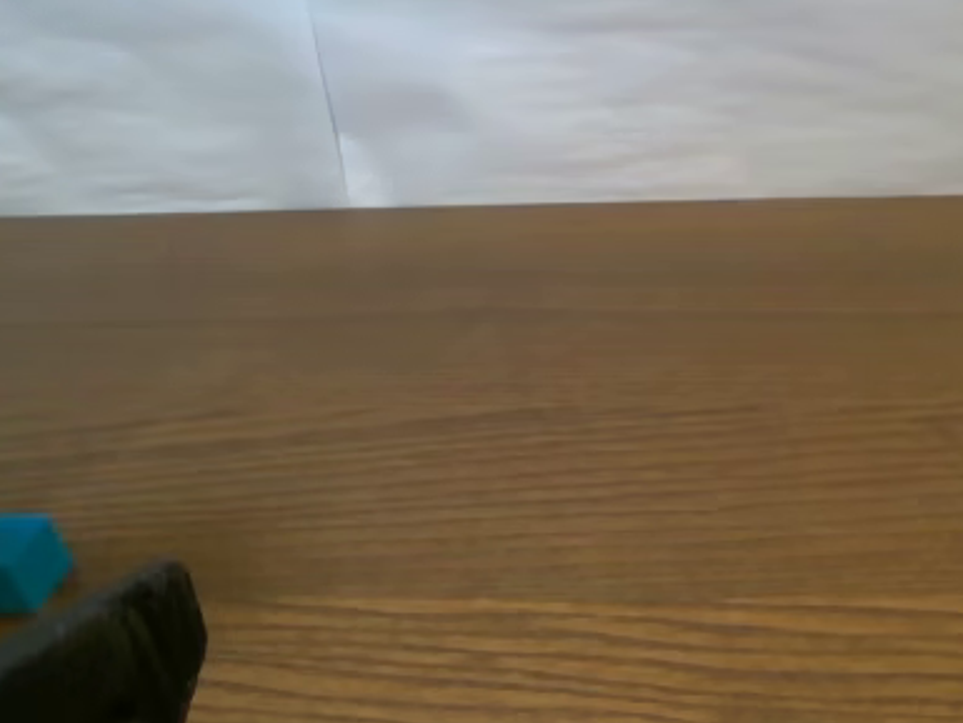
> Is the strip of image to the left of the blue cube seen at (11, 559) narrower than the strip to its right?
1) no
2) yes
2)
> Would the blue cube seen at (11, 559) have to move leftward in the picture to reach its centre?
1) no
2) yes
1)
